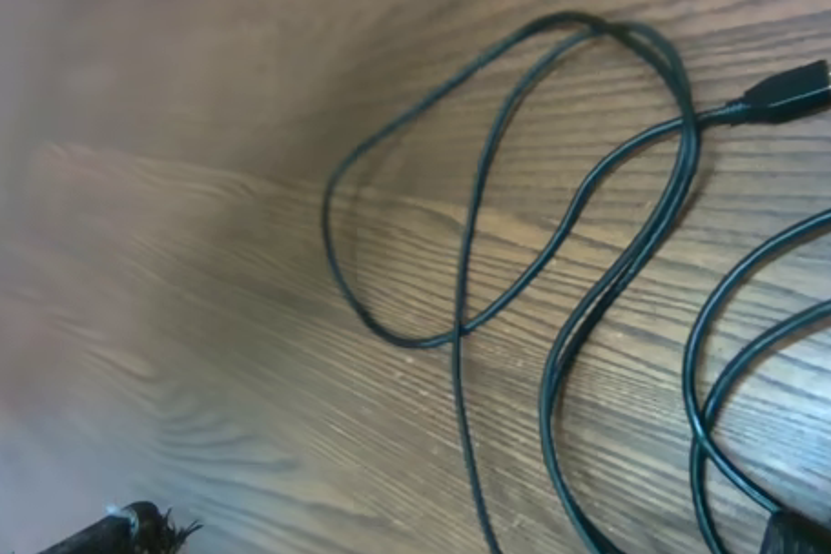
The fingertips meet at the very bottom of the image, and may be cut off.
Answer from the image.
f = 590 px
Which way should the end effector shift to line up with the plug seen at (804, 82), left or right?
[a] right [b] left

a

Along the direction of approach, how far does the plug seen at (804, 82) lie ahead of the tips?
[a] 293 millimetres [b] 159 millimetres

b

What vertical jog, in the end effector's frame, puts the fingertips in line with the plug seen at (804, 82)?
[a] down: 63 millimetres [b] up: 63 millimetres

b

